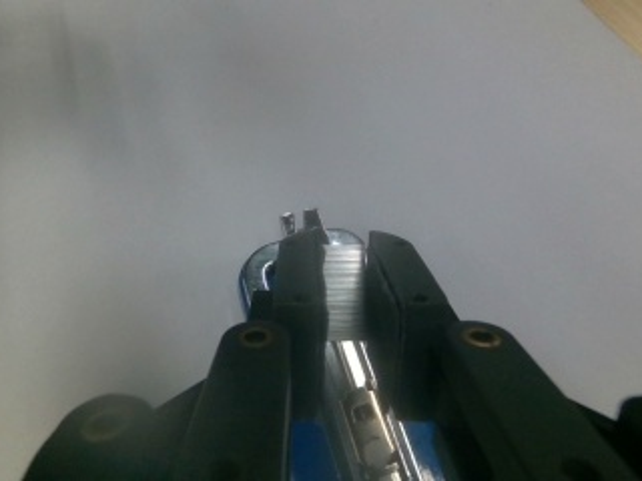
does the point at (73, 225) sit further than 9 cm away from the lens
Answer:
yes
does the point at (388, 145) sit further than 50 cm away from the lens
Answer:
no
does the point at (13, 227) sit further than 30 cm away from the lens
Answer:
no
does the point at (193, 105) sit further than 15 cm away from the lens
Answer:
yes
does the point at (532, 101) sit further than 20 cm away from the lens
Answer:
yes
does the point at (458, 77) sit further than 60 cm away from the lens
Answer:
no
